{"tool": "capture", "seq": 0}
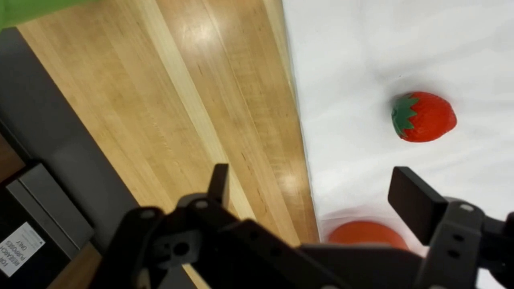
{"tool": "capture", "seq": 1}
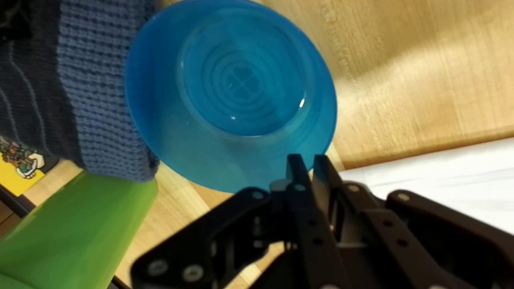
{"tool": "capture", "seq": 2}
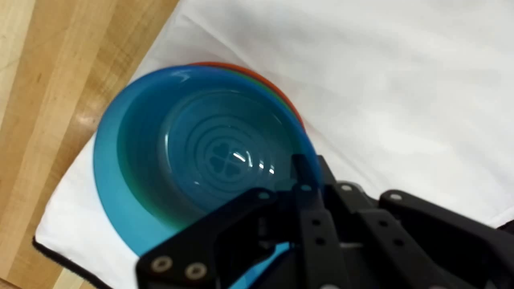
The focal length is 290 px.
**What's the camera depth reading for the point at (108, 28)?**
I'd estimate 0.220 m.

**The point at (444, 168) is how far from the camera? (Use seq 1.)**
0.210 m from the camera.

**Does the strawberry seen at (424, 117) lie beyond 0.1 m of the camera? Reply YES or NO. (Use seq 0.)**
YES

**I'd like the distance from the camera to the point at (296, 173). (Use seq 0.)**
It's 0.369 m away.

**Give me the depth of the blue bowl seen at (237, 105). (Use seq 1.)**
0.209 m or so.

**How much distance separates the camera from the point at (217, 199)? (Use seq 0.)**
0.122 m or so.

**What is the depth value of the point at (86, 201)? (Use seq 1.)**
Depth: 0.205 m.

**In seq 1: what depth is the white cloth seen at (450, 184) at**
The camera is 0.217 m from the white cloth seen at (450, 184).

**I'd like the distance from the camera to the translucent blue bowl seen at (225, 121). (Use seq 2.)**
The camera is 0.206 m from the translucent blue bowl seen at (225, 121).

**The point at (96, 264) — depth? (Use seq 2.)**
Roughly 0.313 m.

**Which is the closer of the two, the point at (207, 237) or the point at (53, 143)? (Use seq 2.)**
The point at (207, 237) is closer.

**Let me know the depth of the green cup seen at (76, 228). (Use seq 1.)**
The green cup seen at (76, 228) sits about 0.187 m away.

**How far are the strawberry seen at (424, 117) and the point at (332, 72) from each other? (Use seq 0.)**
Straight line: 0.090 m.

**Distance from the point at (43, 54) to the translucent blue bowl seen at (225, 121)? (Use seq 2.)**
I get 0.161 m.

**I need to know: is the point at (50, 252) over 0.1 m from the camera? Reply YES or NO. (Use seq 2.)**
YES

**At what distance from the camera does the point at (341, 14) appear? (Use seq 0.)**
0.255 m, roughly.

